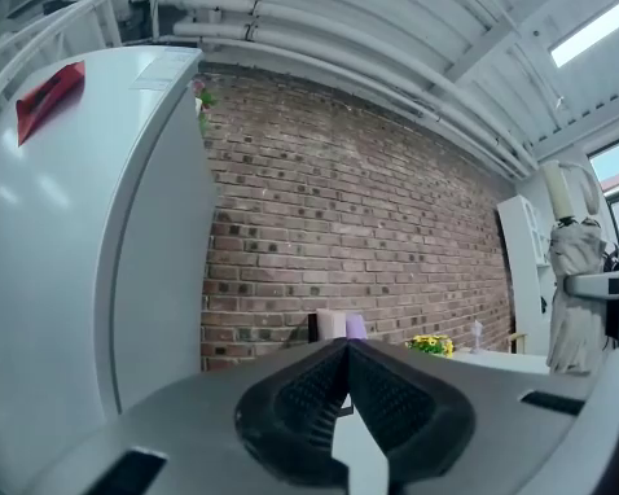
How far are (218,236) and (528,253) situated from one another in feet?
7.978

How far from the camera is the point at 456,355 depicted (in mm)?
899

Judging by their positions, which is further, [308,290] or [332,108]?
[332,108]

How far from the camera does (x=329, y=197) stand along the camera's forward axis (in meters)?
1.025

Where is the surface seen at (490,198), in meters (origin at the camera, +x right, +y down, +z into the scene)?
(1.988, -0.540, 1.572)

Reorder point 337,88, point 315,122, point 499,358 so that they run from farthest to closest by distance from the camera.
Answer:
point 337,88, point 315,122, point 499,358

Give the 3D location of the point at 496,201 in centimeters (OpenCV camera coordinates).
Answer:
(216.6, -53.5, 161.7)

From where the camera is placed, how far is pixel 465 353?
0.904 m

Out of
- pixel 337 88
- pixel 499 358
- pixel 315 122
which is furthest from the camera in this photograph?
pixel 337 88

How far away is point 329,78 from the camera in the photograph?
125.2 cm

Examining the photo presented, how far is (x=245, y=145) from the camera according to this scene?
981 mm

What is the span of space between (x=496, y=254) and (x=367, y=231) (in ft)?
4.969

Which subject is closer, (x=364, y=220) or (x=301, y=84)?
(x=364, y=220)

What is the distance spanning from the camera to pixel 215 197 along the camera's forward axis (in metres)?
0.776

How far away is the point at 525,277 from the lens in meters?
1.154

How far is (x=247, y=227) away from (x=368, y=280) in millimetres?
638

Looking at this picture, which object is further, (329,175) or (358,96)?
(358,96)

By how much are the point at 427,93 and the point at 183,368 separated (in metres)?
2.153

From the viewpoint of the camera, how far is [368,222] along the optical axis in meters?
1.047

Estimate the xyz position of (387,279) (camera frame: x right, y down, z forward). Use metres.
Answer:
(0.418, 0.176, 0.991)

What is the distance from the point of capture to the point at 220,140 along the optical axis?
95.6cm

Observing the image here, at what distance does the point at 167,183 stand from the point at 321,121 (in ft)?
3.759

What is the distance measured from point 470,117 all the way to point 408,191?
1.332 metres
